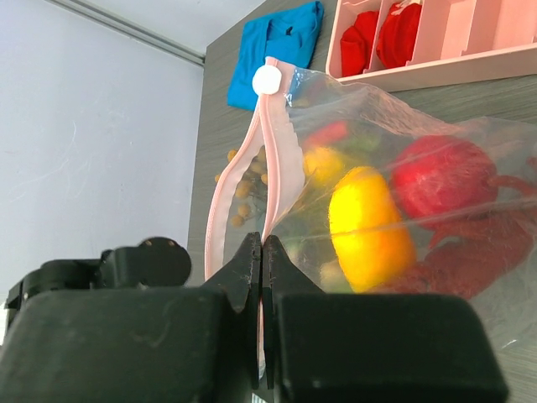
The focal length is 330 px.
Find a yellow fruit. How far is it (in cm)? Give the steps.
Position in the image: (375, 249)
Opposite edges: (343, 178), (388, 279)
Size in pixels = sqrt((388 - 343)^2 + (279 - 178)^2) = 111 px
Physical size ≈ 8.0 cm
Distance = focal length * physical size / size in pixels = 330 * 8.0 / 111 = 23.8 cm
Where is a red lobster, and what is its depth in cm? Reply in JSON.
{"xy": [495, 243], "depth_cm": 31.0}
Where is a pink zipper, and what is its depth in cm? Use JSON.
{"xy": [271, 128], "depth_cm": 15.2}
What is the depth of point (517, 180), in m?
0.309
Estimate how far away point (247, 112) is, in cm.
75.7
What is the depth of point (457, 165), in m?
0.269
